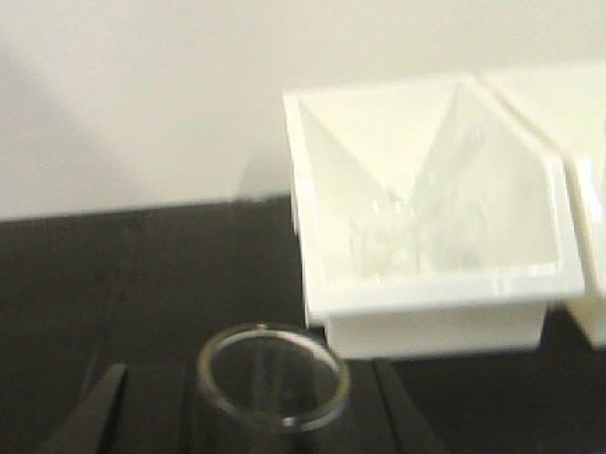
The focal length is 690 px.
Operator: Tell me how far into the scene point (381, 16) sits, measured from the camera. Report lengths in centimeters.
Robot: ~59.8 cm
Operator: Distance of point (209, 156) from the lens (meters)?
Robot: ~0.645 m
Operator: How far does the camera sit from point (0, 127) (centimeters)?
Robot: ~61.9 cm
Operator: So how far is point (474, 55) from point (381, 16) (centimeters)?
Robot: ~9.1 cm
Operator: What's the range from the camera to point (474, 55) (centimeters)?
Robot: ~62.0 cm
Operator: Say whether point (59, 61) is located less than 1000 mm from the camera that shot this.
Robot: Yes
